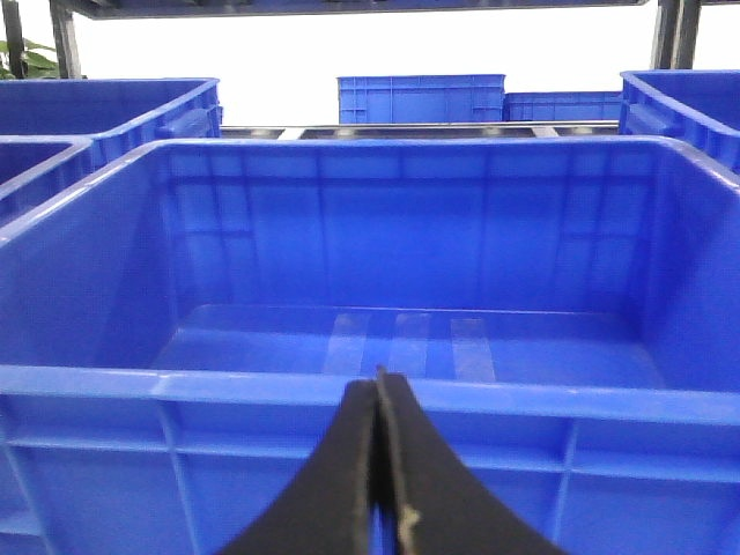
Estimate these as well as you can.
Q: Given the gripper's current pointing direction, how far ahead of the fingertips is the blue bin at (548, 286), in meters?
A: 0.371
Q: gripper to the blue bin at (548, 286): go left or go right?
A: right
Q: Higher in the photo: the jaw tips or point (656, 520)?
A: the jaw tips
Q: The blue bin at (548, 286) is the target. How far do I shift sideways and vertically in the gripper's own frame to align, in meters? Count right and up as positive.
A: 0.156, -0.125
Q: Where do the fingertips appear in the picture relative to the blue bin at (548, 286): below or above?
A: below
